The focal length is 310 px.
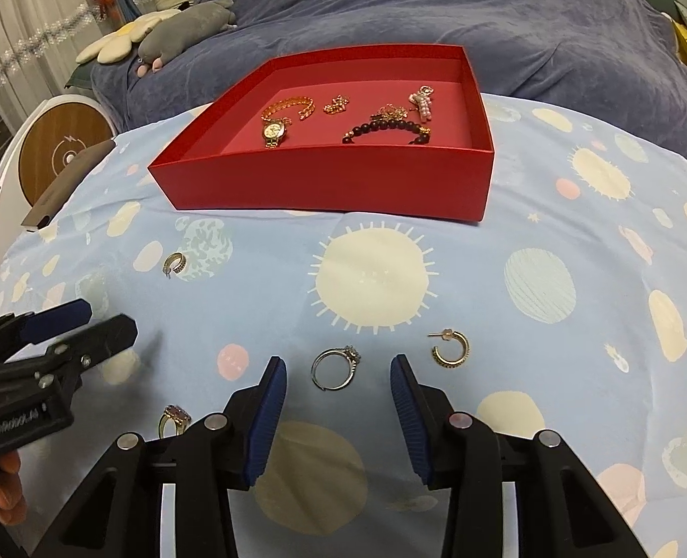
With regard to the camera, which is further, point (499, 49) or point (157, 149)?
point (499, 49)

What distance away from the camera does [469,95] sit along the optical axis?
213mm

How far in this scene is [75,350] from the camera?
94 mm

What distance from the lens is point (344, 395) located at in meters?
0.131

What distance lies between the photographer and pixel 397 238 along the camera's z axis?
17.2cm

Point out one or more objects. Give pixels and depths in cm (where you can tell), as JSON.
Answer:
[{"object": "gold hoop earring", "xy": [175, 263]}, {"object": "dark bead bracelet", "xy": [384, 125]}, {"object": "silver stone ring", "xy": [336, 368]}, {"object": "gold watch", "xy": [275, 133], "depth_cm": 25.2}, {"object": "pink stone", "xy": [174, 417], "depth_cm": 13.3}, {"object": "red box", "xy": [336, 183], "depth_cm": 17.1}]

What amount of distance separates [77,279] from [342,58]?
14.69 inches

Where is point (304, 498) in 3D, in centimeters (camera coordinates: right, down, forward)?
(-1.6, 9.3, 10.5)

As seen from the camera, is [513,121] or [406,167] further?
[513,121]

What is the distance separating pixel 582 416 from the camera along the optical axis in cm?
10.1

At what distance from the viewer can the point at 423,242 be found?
0.168 m

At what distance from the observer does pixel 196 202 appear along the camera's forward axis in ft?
0.714

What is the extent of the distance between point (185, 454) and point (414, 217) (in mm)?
165

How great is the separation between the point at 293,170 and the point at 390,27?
67.5cm

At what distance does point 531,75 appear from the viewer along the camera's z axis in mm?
494

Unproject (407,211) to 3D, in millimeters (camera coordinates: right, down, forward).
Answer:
(38, -40, 177)

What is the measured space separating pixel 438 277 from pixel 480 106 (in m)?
0.115
